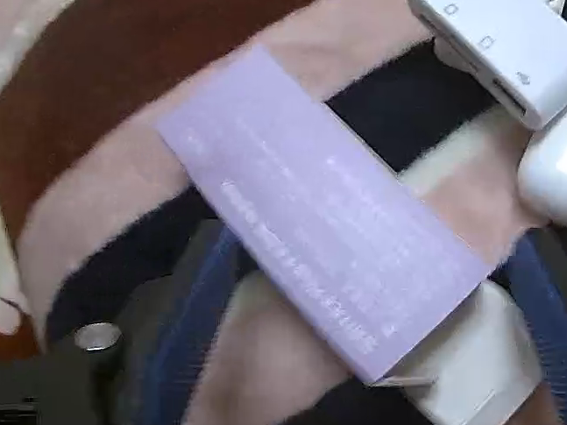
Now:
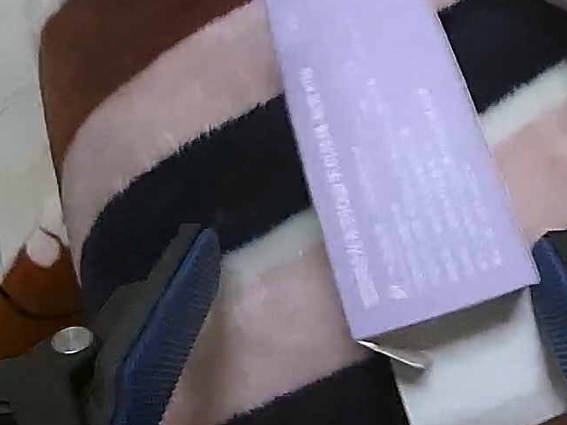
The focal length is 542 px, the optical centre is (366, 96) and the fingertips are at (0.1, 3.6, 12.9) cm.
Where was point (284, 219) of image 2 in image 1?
[244, 273]
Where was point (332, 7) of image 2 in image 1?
[230, 111]
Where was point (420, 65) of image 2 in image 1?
[327, 148]
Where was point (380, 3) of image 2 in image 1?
[273, 103]
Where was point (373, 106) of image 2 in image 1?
[301, 186]
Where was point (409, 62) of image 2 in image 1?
[316, 147]
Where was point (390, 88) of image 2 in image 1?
[304, 169]
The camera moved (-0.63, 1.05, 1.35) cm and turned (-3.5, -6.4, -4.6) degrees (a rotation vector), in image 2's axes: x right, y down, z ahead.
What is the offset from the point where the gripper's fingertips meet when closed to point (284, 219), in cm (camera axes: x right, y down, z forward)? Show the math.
Same point in image 1: (244, 273)
Lens distortion: too large to triangulate
Estimated depth ~ 13.2 cm
Right of the camera = (x - centre x) * depth / focal length = (284 - 366) * 13.2 / 542 = -2.0 cm
Down from the camera = (y - centre y) * depth / focal length = (219 - 96) * 13.2 / 542 = 3.0 cm
Offset = (right, down, depth) - fingertips = (-2.0, 3.0, 13.2) - (0.1, 3.6, 12.9) = (-2.1, -0.6, 0.3) cm
Between the fingers? maybe
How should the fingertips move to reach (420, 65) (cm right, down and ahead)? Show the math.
Same point in image 1: (327, 148)
Lens distortion: small
Without the rotation = (327, 148) rotated by (3.5, 6.4, 4.6) degrees = (385, 114)
Parallax in y = 114 - 65 = 49 px
Pixels from centre = 114 - 96 = 18 px
Depth = (focal length * move down - pixels from centre * move ahead) / parallax = (542 * 1.05 - 18 * 1.35) / 49 = (569.1 - 24.3) / 49 = 544.8 / 49 = 11.1 cm
Right of the camera = (x - centre x) * depth / focal length = (420 - 366) * 11.1 / 542 = 1.1 cm
Down from the camera = (y - centre y) * depth / focal length = (65 - 96) * 11.1 / 542 = -0.6 cm
Offset = (right, down, depth) - fingertips = (1.1, -0.6, 11.1) - (0.1, 3.6, 12.9) = (1.0, -4.2, -1.8) cm
Between the fingers? no
